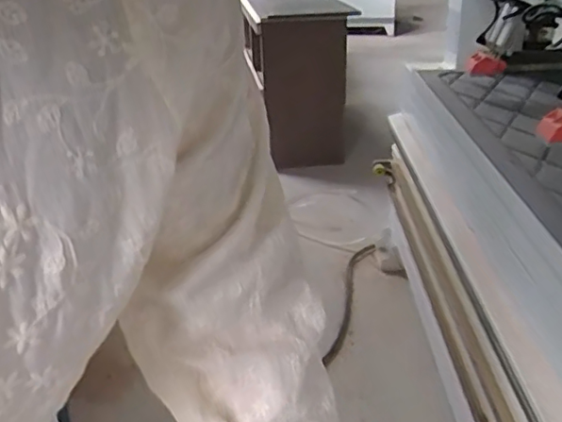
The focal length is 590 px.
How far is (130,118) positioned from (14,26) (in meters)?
0.05

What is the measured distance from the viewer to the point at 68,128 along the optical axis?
204mm

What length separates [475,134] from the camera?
1.25 m

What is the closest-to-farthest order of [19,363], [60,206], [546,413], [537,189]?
[60,206] → [19,363] → [546,413] → [537,189]

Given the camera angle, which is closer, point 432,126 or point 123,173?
point 123,173

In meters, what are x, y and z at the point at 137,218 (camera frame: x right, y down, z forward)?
(-0.058, 0.003, 0.239)

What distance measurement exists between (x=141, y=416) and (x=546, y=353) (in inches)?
38.93

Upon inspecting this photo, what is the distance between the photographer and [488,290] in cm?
105.6

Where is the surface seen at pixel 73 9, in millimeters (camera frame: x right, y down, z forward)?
(-67, -65, 194)

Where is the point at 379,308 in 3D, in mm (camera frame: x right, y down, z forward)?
(352, 347, 2076)

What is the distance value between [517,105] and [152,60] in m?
1.44

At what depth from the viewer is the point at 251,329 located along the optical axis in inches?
15.36

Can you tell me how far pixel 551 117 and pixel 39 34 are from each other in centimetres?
103.5

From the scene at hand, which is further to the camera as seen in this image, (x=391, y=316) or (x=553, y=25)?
(x=391, y=316)

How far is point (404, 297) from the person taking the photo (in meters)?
2.00

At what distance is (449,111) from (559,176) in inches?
17.69

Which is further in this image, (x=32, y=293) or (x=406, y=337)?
(x=406, y=337)

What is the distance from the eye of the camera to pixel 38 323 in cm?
23.2

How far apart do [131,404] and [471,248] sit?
90.6cm

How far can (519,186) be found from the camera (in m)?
1.01

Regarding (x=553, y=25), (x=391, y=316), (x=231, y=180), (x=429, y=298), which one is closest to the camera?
(x=231, y=180)

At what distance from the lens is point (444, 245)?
1.36 m

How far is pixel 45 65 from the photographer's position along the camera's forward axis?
19.5cm
